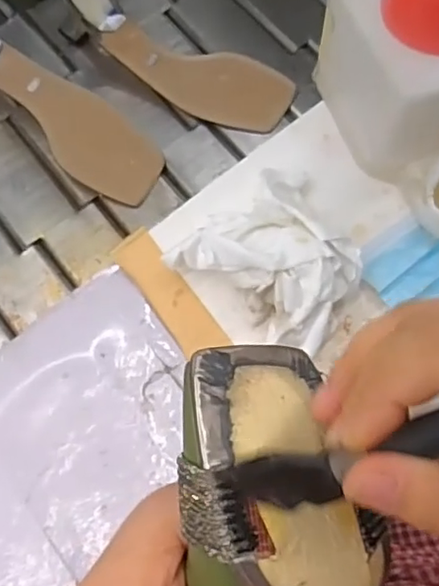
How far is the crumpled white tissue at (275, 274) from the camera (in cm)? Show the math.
Edges: (194, 229), (321, 348)
Real size ~ 12.6 cm
Size in the image = sqrt((321 - 194)**2 + (348 - 229)**2) = 174 px
Focal length ~ 580 px
Distance from the camera = focal length * real size / size in the image = 580 * 12.6 / 174 = 42.0 cm
